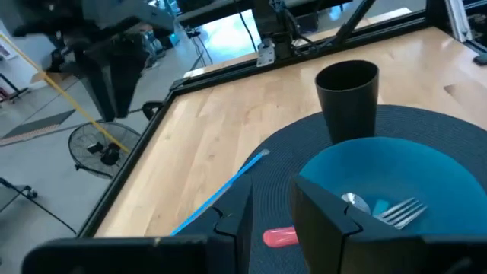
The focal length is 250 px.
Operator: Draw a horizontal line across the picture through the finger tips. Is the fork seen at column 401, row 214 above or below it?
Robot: below
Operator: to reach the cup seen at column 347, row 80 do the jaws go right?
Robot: yep
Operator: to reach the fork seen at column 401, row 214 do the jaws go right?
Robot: yep
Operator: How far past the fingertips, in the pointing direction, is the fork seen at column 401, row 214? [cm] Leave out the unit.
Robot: 13
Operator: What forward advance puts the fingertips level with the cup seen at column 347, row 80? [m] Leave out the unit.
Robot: 0.25
